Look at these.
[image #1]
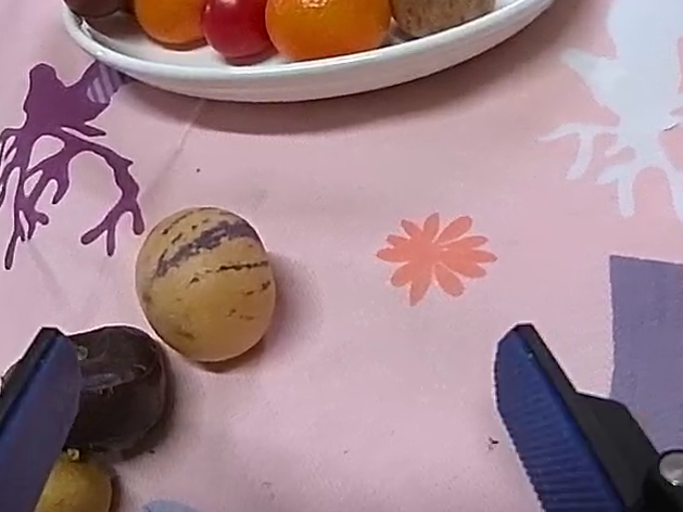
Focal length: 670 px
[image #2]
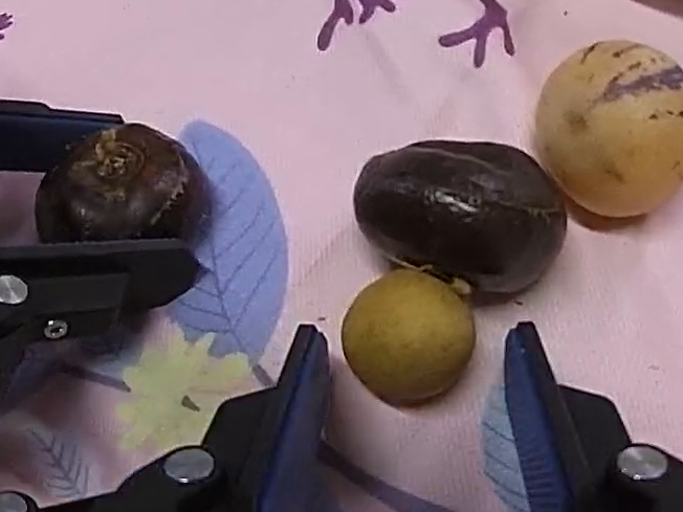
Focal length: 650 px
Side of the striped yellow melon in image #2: right.
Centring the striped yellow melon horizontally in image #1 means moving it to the right.
